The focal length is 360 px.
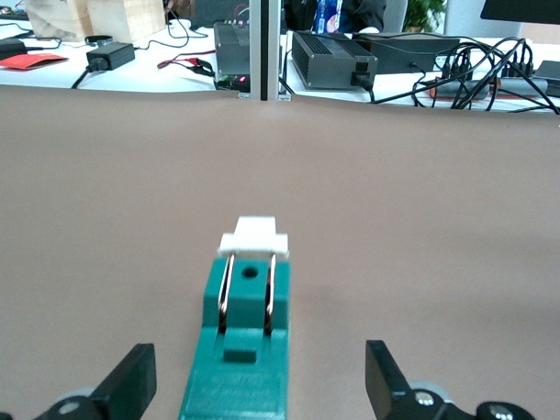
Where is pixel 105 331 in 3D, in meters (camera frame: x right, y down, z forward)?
(-0.098, 0.068, 0.198)

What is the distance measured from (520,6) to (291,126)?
561mm

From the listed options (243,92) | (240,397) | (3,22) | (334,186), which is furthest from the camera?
(3,22)

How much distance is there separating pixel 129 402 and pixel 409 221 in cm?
24.0

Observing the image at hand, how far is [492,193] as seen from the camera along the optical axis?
333mm

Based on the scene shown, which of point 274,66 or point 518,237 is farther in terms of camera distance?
point 274,66

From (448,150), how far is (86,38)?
0.860 metres

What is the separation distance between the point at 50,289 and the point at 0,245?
69mm

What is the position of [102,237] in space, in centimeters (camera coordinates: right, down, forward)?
(-13.2, 2.0, 26.5)

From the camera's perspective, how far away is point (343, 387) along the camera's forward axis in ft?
0.574

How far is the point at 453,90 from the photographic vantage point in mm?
589

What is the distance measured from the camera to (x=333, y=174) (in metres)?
0.354

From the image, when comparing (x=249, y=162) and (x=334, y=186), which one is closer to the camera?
(x=334, y=186)

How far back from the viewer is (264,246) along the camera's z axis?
0.627ft

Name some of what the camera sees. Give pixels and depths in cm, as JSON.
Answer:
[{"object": "switch", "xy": [240, 353], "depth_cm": 15.2}]

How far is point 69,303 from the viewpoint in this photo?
0.700ft

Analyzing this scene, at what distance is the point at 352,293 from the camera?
226 millimetres

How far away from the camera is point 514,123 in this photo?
49.4cm
